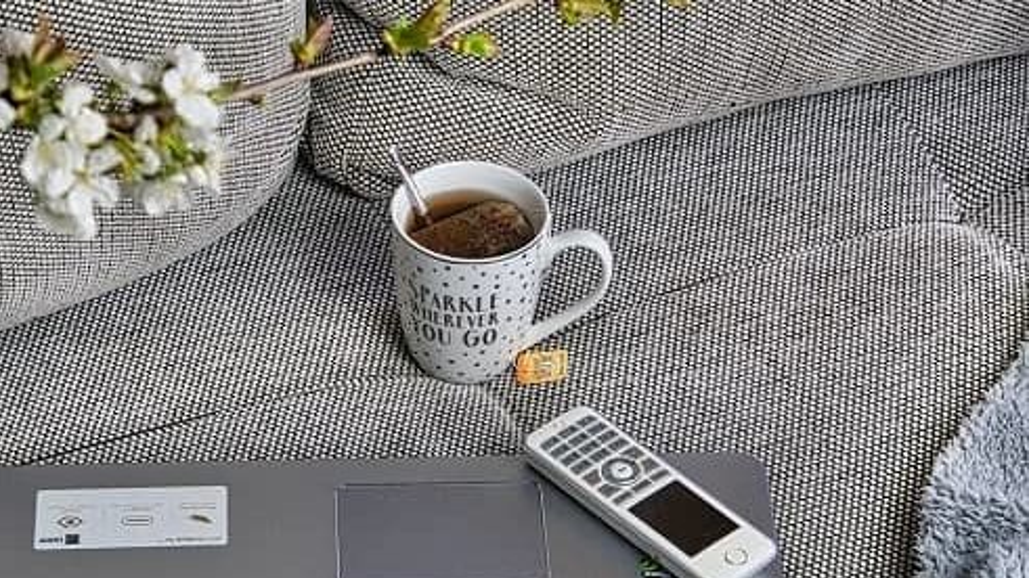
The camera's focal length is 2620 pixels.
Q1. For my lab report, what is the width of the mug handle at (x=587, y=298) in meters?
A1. 0.04

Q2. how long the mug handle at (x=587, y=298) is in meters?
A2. 0.08

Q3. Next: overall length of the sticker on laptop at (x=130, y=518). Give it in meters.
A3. 0.10

